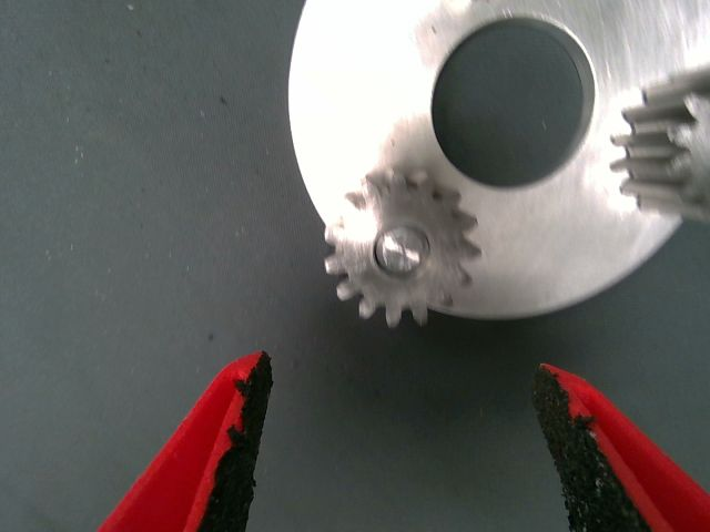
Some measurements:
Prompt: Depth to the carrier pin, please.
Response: approx. 0.113 metres

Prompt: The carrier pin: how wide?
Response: approx. 0.014 metres

